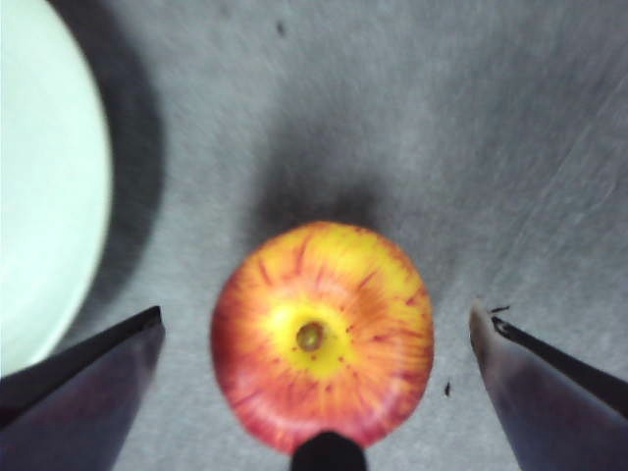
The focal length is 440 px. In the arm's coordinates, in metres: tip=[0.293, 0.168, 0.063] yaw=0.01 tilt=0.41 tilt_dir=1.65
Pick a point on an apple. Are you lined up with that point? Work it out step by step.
Apple: at (322, 335)
Where the gripper would land: (321, 319)
Gap right in the picture ≈ 0.000 m
Gap up in the picture ≈ -0.003 m
Picture right, in the arm's axes = (cos(yaw), sin(yaw)) = (cos(0.01), sin(0.01)) = (1.000, 0.010)
Picture up, in the arm's axes = (-sin(yaw), cos(yaw)) = (-0.010, 1.000)
Move = gap right × picture right + gap up × picture up = 0.000 × (1.000, 0.010) + (-0.003) × (-0.010, 1.000) = (0.000, -0.003) m
Goal = tip + move = (0.293, 0.168) + (0.000, -0.003) = (0.293, 0.165) m
Distance to move = √(0.000² + (-0.003)²) = 0.003 m
Lined up (within 0.02 m)? 0.003 < 0.02, so yes
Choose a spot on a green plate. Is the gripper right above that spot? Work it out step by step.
Green plate: at (44, 216)
Where the gripper would land: (321, 319)
Gap right in the picture ≈ -0.115 m
Gap up in the picture ≈ 0.033 m
Picture right, in the arm's axes = (cos(yaw), sin(yaw)) = (cos(0.01), sin(0.01)) = (1.000, 0.010)
Picture up, in the arm's axes = (-sin(yaw), cos(yaw)) = (-0.010, 1.000)
Move = gap right × picture right + gap up × picture up = -0.115 × (1.000, 0.010) + 0.033 × (-0.010, 1.000) = (-0.115, 0.032) m
Goal = tip + move = (0.293, 0.168) + (-0.115, 0.032) = (0.178, 0.200) m
Distance to move = √((-0.115)² + 0.032²) = 0.119 m
Lined up (within 0.02 m)? 0.119 ≥ 0.02, so no
